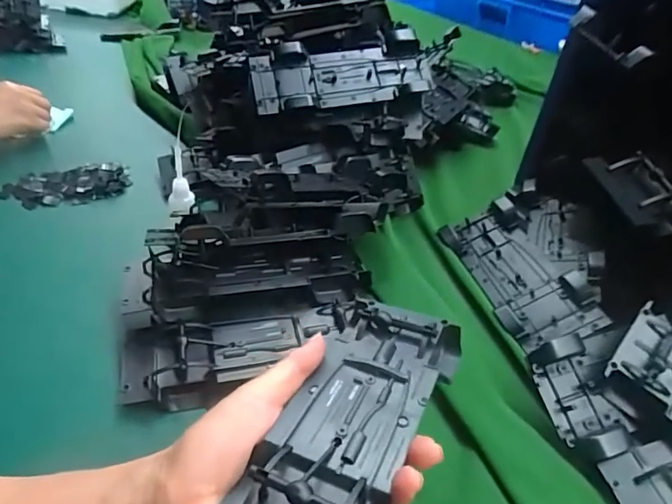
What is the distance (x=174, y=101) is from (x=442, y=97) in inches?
15.28

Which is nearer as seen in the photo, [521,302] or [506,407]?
[506,407]

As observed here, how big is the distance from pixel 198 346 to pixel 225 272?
7.0cm

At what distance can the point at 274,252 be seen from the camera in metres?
0.446

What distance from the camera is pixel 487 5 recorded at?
1.300 metres

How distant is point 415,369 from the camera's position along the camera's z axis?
0.291 metres

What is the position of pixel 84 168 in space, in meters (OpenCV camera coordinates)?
(-0.302, -0.100, 0.596)

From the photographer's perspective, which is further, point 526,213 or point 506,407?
point 526,213

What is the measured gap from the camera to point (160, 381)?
0.360m

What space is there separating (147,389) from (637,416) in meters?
0.348

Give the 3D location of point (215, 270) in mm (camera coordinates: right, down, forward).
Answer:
(-102, 15, 424)

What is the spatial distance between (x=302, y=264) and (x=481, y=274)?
0.608 feet

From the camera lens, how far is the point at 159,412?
359 mm

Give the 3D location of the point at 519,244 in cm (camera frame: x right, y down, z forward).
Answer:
(18.8, -0.7, 51.0)

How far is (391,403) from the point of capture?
0.270 metres

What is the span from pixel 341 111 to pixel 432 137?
0.169 m

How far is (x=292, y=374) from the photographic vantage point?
0.905 feet

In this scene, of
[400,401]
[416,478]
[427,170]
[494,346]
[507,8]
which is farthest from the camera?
[507,8]

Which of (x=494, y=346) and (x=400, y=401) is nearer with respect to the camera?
(x=400, y=401)

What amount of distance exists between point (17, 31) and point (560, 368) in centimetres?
80.7

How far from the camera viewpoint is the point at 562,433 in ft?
1.126

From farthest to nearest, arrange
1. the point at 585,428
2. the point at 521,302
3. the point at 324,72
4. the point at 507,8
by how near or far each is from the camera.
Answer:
the point at 507,8 > the point at 324,72 > the point at 521,302 > the point at 585,428

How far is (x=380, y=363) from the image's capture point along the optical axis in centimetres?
29.2
